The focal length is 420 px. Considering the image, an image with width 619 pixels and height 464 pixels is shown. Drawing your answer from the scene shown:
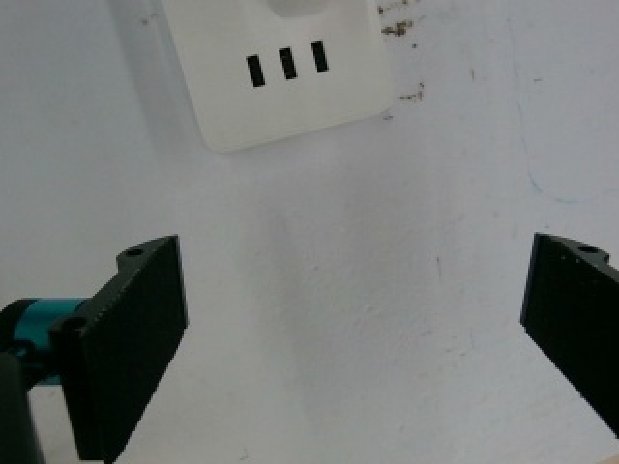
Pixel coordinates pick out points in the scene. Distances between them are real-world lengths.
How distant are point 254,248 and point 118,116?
0.088 meters

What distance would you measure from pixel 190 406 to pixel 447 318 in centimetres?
15.1

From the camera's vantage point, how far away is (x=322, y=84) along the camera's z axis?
177 mm

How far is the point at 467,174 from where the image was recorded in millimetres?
227

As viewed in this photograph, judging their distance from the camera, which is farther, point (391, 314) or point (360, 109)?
point (391, 314)

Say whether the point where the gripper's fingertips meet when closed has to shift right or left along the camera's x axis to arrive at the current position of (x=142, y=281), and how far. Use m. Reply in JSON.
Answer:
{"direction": "left", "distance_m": 0.041}

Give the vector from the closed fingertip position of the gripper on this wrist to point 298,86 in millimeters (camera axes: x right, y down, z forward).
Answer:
(-13, -67, 63)

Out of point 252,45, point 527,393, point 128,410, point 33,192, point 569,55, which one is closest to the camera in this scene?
point 128,410

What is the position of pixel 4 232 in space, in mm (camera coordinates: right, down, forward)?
(-141, 0, 193)

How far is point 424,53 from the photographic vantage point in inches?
8.31

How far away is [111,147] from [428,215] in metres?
0.163

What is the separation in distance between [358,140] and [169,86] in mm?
94

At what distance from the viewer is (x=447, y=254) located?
0.767 feet

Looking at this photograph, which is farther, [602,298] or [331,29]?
[331,29]

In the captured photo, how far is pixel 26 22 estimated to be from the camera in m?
0.178

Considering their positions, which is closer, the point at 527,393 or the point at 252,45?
the point at 252,45

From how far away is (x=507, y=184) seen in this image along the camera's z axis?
0.764ft

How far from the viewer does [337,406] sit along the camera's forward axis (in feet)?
0.785

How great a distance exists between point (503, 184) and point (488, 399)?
0.131 meters

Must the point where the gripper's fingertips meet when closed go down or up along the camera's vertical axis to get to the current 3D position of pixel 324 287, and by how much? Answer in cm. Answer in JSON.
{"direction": "down", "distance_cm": 2.3}

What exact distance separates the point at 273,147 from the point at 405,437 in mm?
186

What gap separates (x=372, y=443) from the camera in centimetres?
24.8

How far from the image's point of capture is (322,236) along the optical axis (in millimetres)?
219

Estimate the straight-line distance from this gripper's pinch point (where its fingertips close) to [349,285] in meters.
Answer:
0.117

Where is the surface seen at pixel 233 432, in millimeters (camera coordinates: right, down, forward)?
(-42, 111, 231)

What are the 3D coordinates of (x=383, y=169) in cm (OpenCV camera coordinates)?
(3.9, -3.3, 21.8)

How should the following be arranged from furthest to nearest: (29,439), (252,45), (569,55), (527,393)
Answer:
(527,393) → (569,55) → (252,45) → (29,439)
